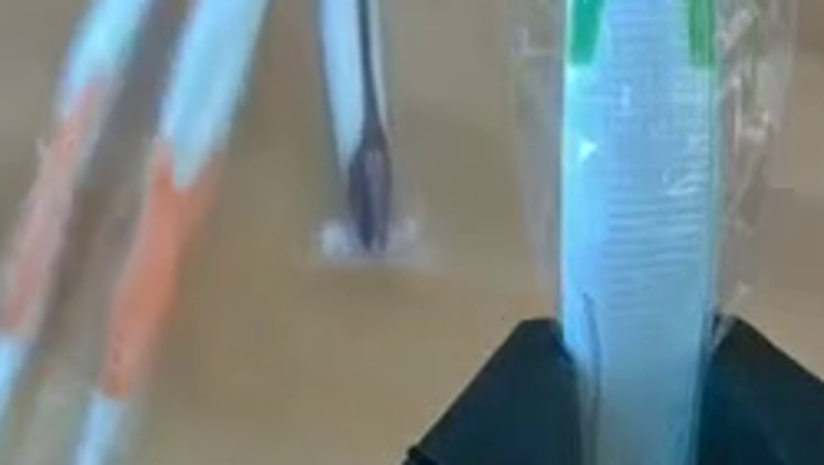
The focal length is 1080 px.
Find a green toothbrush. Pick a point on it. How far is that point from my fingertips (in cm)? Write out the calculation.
Where the fingertips would meet: pixel (655, 374), depth ~ 10.9 cm
Green toothbrush: pixel (641, 18), depth ~ 9.7 cm
Ahead = object depth - fingertip depth = 9.7 - 10.9 = -1.2 cm
Right of the fingertips ~ -0.2 cm
Down from the fingertips ~ -3.4 cm
Total distance = sqrt(ahead**2 + right**2 + down**2) = sqrt((-1.2)**2 + (-0.2)**2 + (-3.4)**2) = 3.6 cm
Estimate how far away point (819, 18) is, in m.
0.252
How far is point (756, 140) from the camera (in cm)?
25.4
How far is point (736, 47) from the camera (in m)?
0.250
